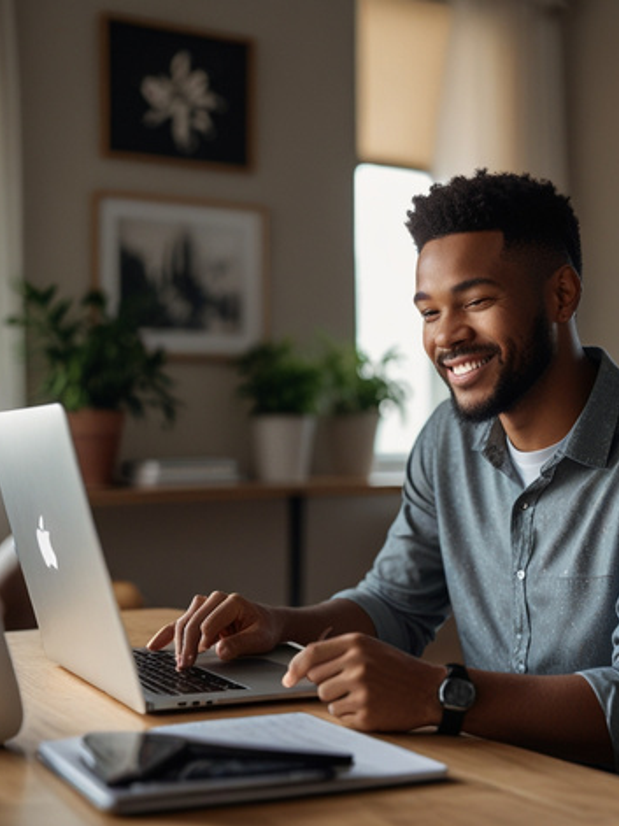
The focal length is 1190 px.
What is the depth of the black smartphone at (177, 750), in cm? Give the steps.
Edge pixels: (90, 769), (352, 755)
Real size across the view ~ 20.0 cm
Size in pixels = sqrt((352 - 90)**2 + (769 - 755)**2) = 262 px
Depth = focal length * real size / size in pixels = 1190 * 20.0 / 262 = 90.8 cm
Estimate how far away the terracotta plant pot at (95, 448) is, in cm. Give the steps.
Edge pixels: (92, 408), (92, 488)
Real size across the view ~ 24.8 cm
Size in pixels = 488 - 408 = 80 px
Depth = focal length * real size / size in pixels = 1190 * 24.8 / 80 = 368.9 cm
